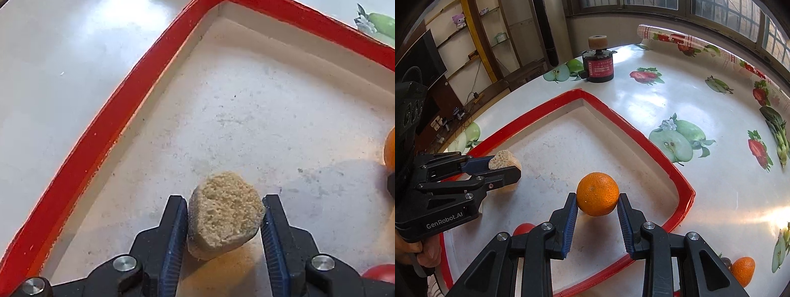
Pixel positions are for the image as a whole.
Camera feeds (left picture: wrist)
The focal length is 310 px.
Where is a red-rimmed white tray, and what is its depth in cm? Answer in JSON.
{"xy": [117, 122], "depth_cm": 13.2}
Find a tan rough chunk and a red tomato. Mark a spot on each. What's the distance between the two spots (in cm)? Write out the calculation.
Tan rough chunk: at (226, 222), depth ≈ 10.2 cm
Red tomato: at (389, 270), depth ≈ 10.9 cm
Difference in the image plane ≈ 7.7 cm
Depth difference = 10.9 - 10.2 = 0.7 cm
Distance = √(difference in the image plane² + depth difference²) = √(7.7² + 0.7²) = 7.7 cm
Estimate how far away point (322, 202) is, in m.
0.146
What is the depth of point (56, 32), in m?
0.174
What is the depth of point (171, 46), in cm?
15.8
